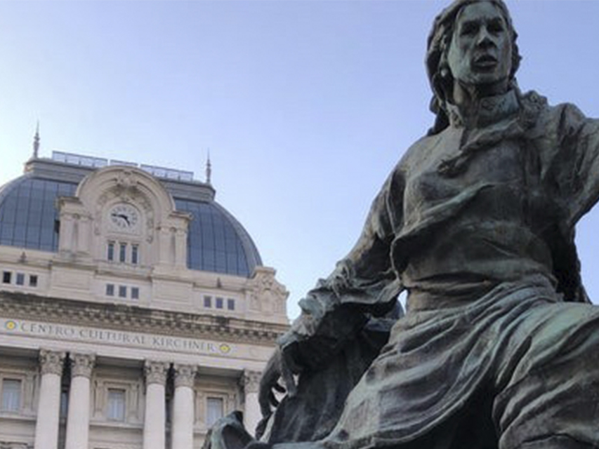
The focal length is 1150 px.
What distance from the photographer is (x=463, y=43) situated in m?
4.32

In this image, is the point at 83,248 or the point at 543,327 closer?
the point at 543,327

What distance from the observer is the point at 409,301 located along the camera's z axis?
14.0ft

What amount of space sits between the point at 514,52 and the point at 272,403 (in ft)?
5.94

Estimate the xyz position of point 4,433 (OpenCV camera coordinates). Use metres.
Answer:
(-11.79, 8.39, 46.34)

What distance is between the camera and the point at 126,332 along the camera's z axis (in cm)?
4902

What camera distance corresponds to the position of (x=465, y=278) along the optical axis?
13.3ft

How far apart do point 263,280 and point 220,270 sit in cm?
246

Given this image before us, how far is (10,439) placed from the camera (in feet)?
152

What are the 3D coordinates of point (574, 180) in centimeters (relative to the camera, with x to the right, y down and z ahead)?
(98, -16, 406)

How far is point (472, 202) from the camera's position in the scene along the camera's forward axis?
161 inches

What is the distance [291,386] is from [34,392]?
148ft

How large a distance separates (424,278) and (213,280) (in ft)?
158

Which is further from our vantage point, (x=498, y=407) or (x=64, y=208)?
(x=64, y=208)

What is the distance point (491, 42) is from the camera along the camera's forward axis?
4258mm

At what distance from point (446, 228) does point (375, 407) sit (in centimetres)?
70

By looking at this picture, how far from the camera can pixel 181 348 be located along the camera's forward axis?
4934 centimetres

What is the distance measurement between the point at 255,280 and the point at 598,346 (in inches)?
1924

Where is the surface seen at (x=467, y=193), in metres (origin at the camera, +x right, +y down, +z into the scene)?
(0.60, -0.11, 4.09)

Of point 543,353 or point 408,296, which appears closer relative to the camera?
point 543,353

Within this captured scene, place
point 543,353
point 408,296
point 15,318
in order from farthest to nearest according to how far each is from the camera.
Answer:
1. point 15,318
2. point 408,296
3. point 543,353

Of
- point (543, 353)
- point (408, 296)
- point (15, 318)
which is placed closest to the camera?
point (543, 353)

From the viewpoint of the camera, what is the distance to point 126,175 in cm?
5421
